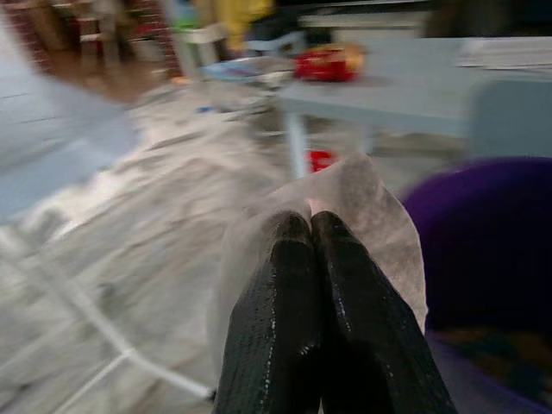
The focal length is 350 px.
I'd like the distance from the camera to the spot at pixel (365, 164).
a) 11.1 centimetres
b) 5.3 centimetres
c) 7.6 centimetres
a)
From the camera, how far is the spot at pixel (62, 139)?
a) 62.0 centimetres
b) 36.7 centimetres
b)
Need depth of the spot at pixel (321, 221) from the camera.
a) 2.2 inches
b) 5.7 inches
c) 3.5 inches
c)
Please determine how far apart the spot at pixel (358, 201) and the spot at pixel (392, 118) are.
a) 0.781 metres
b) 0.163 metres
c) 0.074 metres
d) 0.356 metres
a)
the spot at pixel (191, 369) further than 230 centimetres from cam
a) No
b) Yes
a)
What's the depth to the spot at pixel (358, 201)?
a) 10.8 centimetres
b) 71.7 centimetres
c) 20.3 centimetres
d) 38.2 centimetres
a)
